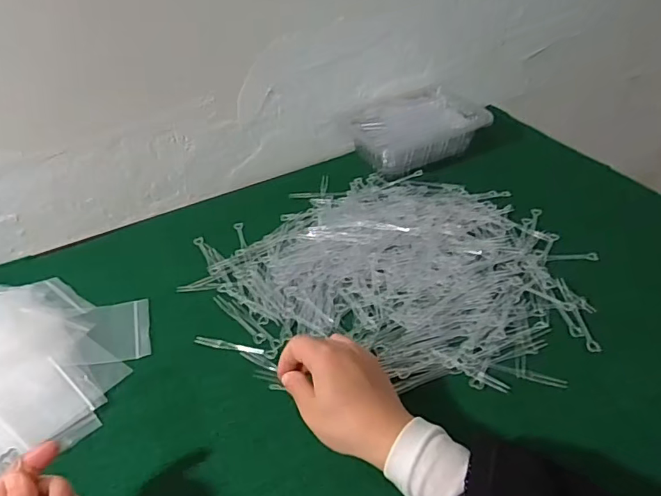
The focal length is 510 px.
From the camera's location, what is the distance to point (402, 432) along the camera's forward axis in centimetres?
34.3

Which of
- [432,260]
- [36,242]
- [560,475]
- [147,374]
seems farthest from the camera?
[36,242]

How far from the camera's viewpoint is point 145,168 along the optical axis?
0.636m

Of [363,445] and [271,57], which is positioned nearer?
[363,445]

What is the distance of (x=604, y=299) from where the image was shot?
615mm

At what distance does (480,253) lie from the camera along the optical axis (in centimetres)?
56.5

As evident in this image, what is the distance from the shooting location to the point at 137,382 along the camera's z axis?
0.466 m

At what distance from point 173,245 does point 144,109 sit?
0.161 meters

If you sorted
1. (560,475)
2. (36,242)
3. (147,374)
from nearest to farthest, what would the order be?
1. (560,475)
2. (147,374)
3. (36,242)

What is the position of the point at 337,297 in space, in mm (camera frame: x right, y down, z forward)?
(7, 51, 530)

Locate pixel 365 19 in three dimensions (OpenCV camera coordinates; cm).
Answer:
(4.2, -28.4, 66.8)

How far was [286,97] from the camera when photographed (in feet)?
2.220

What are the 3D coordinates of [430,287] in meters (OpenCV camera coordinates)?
(0.102, 0.041, 0.531)

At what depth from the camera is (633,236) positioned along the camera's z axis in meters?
0.588

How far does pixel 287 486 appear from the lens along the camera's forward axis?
0.389 meters

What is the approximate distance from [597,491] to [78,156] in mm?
602

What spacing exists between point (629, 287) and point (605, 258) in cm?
4.4

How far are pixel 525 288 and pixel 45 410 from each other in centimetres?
47.1

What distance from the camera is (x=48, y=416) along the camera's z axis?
42.7cm

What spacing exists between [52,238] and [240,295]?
0.271 m

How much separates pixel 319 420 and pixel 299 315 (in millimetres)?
160

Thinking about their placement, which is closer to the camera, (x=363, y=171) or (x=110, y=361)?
(x=110, y=361)

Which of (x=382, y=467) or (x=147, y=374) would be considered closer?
(x=382, y=467)
